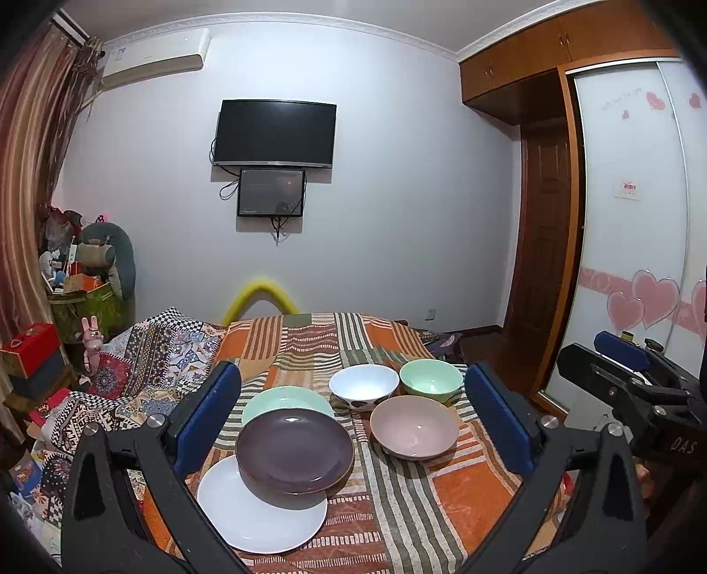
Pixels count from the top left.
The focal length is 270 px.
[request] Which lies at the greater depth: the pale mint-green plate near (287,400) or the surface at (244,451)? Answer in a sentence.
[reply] It's the pale mint-green plate near (287,400).
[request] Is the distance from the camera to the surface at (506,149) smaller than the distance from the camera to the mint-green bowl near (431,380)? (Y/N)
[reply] N
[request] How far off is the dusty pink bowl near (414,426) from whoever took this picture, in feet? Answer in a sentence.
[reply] I'd say 1.5 feet.
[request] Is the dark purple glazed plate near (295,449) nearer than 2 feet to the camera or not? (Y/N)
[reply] Y
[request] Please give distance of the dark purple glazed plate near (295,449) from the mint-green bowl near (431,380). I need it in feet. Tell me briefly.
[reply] ~1.2 feet
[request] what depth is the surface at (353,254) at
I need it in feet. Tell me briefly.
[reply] Roughly 5.9 feet from the viewpoint.
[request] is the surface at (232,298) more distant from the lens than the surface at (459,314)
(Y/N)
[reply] N
